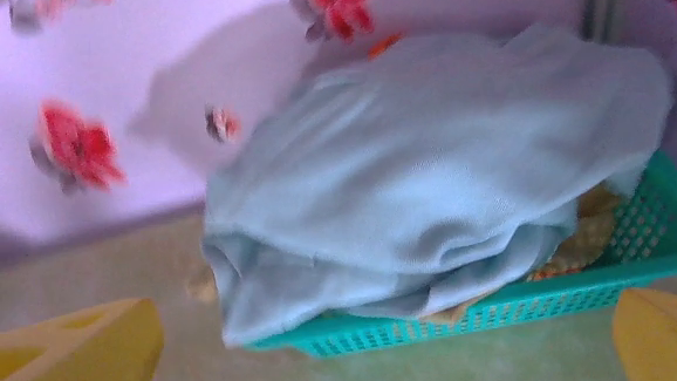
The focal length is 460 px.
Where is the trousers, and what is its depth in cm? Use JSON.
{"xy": [445, 172], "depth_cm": 28.1}
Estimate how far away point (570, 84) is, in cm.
31.4
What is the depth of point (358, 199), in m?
0.286
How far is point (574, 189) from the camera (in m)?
0.281
